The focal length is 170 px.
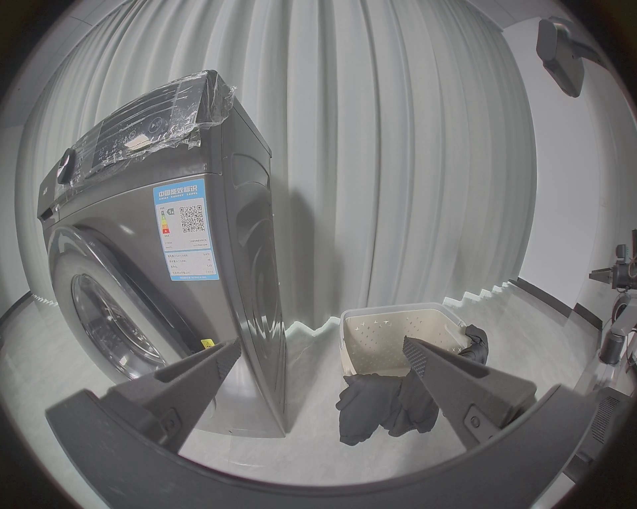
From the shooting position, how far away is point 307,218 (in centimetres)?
70.4

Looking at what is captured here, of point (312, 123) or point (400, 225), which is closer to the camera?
point (312, 123)

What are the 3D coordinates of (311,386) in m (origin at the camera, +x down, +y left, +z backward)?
(0.533, 0.026, -0.591)

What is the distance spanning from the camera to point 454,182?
0.75 meters

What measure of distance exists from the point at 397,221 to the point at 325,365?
29.10 inches

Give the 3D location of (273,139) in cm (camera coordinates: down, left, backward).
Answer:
(-44.7, 17.3, -58.5)

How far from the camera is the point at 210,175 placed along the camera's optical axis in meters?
0.15

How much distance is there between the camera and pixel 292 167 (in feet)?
2.21

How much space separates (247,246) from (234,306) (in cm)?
9.9

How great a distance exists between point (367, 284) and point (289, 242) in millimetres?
430

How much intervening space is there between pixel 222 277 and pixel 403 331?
2.049 feet

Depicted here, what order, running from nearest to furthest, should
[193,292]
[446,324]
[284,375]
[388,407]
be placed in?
[193,292], [388,407], [446,324], [284,375]

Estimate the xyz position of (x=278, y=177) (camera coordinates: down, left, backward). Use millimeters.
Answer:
(-307, 160, -649)

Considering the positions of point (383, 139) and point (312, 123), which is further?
point (383, 139)

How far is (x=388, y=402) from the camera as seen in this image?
26.4cm

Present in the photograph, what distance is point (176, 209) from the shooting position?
0.15 m

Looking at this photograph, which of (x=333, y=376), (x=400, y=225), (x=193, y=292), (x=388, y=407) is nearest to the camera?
(x=193, y=292)

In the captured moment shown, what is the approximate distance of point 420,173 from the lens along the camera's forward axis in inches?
29.20

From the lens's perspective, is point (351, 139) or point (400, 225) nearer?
point (351, 139)

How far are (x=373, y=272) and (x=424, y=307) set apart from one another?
1.264 ft

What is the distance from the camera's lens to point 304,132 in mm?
601

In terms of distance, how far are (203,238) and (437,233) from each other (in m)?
1.08

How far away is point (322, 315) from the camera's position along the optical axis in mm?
888
